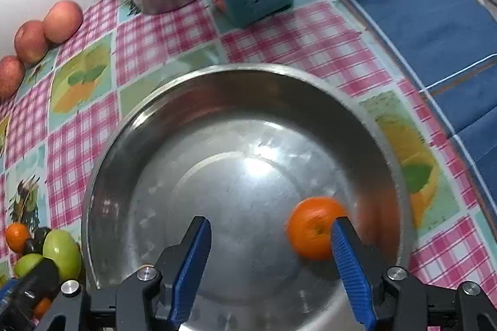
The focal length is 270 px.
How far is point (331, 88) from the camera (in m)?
0.17
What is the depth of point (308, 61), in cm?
22.1
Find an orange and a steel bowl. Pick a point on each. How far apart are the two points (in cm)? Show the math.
Orange: pixel (310, 223), depth: about 14.6 cm
Steel bowl: pixel (232, 144), depth: about 20.4 cm
Gap in the image plane: about 6.9 cm
Depth gap = 20.4 - 14.6 = 5.8 cm
Distance = sqrt(gap in the image plane^2 + depth gap^2) = sqrt(6.9^2 + 5.8^2) = 9.0 cm
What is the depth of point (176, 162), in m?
0.21
